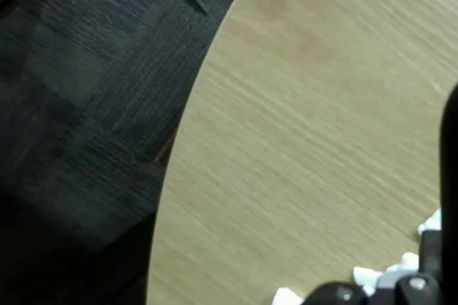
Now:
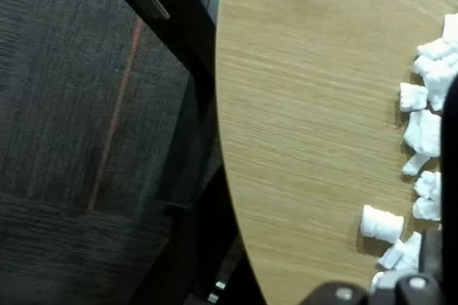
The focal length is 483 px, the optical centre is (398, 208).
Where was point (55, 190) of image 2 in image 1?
[135, 133]
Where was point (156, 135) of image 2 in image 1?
hidden
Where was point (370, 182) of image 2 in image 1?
[304, 254]
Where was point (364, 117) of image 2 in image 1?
[326, 182]
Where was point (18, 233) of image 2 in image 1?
[91, 159]
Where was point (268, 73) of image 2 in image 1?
[244, 102]
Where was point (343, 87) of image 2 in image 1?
[317, 142]
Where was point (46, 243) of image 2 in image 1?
[109, 176]
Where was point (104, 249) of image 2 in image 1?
[153, 200]
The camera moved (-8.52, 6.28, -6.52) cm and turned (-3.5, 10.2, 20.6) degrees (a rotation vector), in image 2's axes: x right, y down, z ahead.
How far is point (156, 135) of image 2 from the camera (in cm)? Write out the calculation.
Same point in image 1: hidden, so can't triangulate
Depth by eye ≈ 108.5 cm
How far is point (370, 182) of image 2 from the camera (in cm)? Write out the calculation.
Same point in image 1: (304, 254)
Lens distortion: small
Corrected for the turn = (304, 254) rotated by (3.5, -10.2, -20.6) degrees = (232, 274)
Shift in x = 232 - 370 = -138 px
Pixels from centre = 232 - 398 = -166 px
Depth = (focal length × move right - pixels from centre × move ahead) / shift = (483 × (-8.52) - (-166) × (-6.52)) / (-138) = (-4115.16 - 1082.32) / (-138) = -5197.48 / (-138) = 37.7 cm
